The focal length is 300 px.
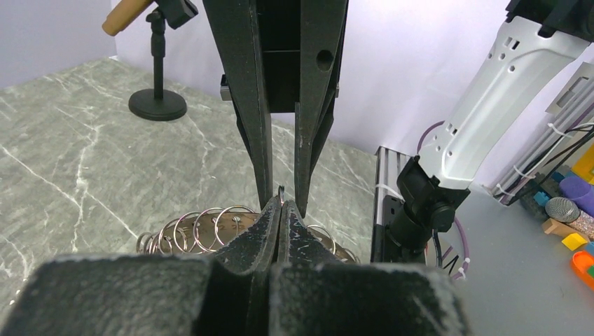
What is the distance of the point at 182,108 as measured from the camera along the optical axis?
0.622m

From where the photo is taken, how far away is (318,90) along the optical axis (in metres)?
0.143

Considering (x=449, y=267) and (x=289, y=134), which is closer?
(x=449, y=267)

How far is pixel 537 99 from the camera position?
0.603 m

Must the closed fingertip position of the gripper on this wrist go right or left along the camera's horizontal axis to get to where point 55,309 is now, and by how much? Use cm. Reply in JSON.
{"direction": "left", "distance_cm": 1.9}

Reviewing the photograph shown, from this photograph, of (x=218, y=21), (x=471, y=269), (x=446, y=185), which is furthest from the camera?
(x=471, y=269)

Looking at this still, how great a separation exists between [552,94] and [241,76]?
0.708 metres

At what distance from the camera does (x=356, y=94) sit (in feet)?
2.236

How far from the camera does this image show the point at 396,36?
597 mm

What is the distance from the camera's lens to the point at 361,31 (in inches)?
23.91

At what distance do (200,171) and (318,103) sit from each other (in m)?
0.405

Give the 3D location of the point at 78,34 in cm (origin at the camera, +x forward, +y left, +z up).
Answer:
(64.7, 47.2, 29.3)

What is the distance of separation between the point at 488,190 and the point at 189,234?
676 mm

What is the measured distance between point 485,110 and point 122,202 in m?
0.477

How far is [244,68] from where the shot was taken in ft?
0.467

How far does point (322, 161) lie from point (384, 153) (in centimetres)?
18.0

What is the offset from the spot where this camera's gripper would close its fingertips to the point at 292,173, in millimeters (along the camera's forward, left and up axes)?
(421, 1, 11)

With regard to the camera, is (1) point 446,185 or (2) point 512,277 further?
(2) point 512,277

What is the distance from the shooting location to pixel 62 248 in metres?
0.349

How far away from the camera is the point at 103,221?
1.278ft

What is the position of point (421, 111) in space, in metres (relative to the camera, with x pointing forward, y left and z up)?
(0.671, -0.279, 0.130)

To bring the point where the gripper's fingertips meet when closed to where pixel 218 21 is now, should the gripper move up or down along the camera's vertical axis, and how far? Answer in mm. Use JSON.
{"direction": "up", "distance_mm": 84}

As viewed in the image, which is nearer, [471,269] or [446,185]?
[446,185]

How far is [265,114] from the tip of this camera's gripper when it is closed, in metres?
0.047

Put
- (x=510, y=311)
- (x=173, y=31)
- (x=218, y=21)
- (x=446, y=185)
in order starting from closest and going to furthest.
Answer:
(x=218, y=21) < (x=446, y=185) < (x=510, y=311) < (x=173, y=31)

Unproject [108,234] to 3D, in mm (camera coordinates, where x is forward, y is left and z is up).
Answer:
(377, 236, -82)

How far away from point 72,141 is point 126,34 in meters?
0.377
